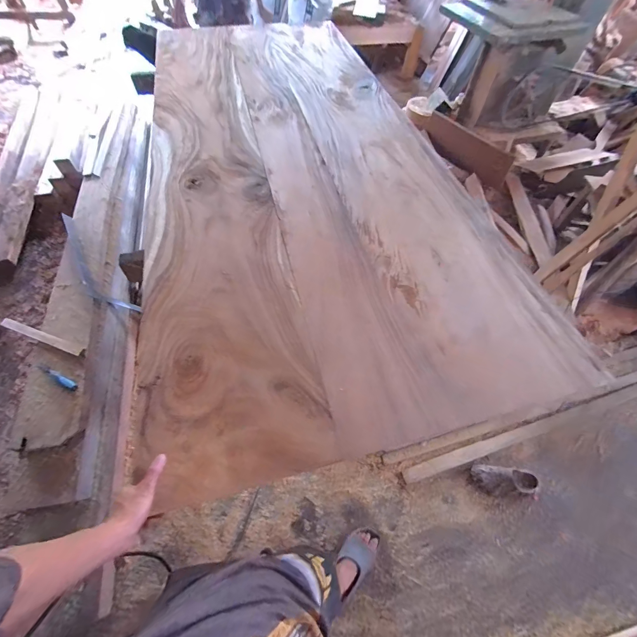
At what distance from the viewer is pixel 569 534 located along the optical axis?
1.21 meters

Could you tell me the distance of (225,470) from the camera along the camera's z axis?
549 millimetres

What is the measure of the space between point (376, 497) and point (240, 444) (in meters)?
0.92

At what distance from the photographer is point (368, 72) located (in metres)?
1.52

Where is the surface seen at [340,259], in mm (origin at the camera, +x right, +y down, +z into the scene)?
(60, -162, 820)

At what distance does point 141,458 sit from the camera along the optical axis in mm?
563

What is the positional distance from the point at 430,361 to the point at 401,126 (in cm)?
105.7

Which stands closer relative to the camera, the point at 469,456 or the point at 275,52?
the point at 469,456

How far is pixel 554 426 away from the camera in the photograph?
134.1 cm

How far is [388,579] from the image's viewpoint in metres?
1.09

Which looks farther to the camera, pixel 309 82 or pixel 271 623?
pixel 309 82

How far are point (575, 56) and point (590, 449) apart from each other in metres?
2.34

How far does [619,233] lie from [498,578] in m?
1.61

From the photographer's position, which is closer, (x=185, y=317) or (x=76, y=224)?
(x=185, y=317)

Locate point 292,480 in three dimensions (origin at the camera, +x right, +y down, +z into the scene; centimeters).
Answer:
(-11.1, 68.5, 126.1)

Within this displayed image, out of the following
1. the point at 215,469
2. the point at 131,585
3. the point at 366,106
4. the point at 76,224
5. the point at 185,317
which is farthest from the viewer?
the point at 76,224

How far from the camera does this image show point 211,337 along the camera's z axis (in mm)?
687

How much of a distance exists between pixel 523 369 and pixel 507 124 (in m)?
2.22

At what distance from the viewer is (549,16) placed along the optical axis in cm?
175.7

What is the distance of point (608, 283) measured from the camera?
1545 millimetres

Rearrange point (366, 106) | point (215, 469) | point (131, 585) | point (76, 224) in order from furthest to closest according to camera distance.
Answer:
point (76, 224)
point (366, 106)
point (131, 585)
point (215, 469)

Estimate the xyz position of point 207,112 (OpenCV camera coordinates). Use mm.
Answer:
(-462, -855, 1239)

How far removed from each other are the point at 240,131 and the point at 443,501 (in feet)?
5.60
